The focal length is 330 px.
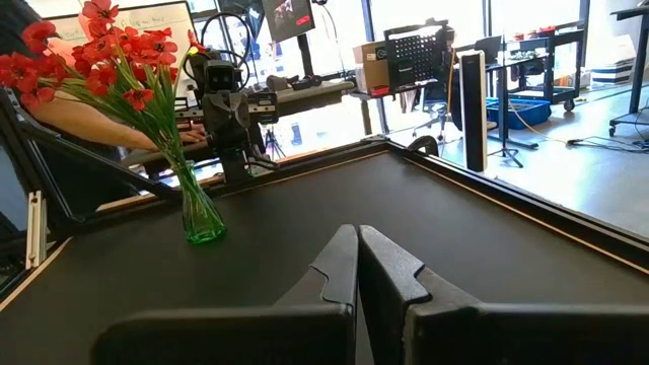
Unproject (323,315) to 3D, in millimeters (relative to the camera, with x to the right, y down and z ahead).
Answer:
(-1, 14, 35)

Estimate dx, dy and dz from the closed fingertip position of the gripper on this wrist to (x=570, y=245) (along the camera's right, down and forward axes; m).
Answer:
(0.250, 0.051, 0.244)

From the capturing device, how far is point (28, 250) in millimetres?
578

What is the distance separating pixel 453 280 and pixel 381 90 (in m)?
2.239

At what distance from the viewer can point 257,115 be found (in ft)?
1.915

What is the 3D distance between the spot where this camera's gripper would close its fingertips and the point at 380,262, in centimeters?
3.3

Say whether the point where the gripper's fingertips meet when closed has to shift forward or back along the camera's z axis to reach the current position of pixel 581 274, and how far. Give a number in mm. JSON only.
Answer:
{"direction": "forward", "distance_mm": 203}

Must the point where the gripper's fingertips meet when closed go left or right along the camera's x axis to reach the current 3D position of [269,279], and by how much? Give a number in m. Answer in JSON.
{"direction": "left", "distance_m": 0.086}

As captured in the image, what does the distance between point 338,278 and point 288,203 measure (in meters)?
0.556

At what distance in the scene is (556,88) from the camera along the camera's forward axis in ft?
11.733

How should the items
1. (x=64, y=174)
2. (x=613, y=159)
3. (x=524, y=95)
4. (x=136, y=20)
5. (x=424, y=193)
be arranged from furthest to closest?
(x=524, y=95), (x=136, y=20), (x=613, y=159), (x=64, y=174), (x=424, y=193)

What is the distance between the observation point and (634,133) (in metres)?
2.727

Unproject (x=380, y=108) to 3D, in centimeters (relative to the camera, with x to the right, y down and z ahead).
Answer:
(57.5, -84.8, 377.9)

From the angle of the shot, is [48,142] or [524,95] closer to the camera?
[48,142]

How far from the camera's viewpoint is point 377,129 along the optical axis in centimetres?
391.7

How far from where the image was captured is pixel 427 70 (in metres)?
2.396

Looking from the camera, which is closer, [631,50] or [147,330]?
[147,330]

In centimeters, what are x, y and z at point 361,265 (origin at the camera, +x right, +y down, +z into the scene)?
(0.8, 2.2, 8.7)

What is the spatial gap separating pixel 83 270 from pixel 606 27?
201.33 inches

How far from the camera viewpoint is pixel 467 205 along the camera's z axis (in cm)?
47.9

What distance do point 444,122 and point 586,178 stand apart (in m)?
1.699

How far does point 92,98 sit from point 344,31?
3578 mm

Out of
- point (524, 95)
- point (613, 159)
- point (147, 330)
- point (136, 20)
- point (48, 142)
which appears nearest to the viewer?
point (147, 330)

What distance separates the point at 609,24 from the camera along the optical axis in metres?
3.665

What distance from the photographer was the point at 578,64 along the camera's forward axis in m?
3.510

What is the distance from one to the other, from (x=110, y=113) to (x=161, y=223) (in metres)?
0.311

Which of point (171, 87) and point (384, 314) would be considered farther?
point (171, 87)
